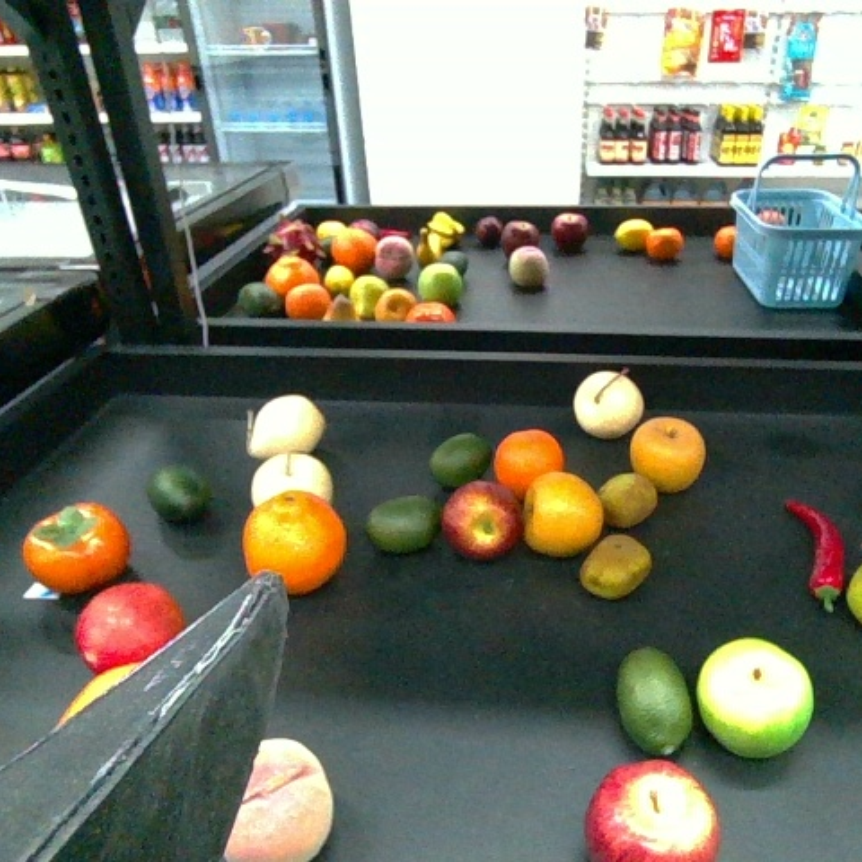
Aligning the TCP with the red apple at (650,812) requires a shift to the right.
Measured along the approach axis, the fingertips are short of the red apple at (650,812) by 18.1 cm.
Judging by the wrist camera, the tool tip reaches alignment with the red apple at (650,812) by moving down.
